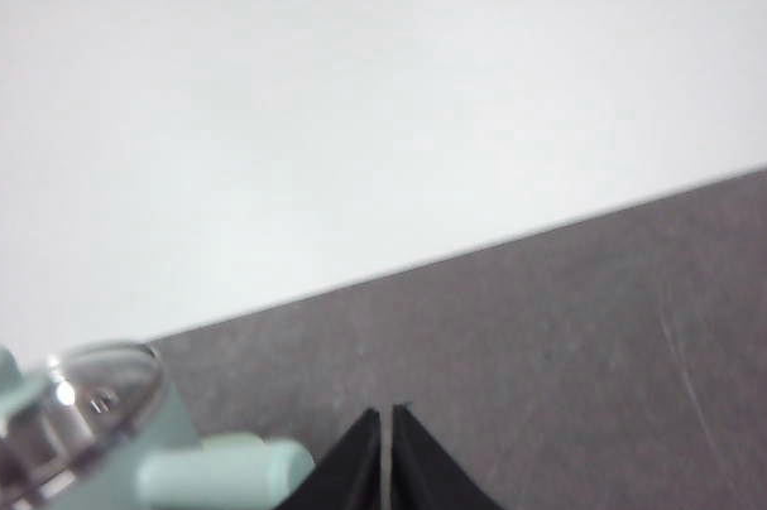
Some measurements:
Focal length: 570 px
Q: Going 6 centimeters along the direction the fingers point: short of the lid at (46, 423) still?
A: yes
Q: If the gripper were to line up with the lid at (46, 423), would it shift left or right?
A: left
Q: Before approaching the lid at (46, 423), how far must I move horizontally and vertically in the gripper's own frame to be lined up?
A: 16.4 centimeters to the left, 9.0 centimeters down
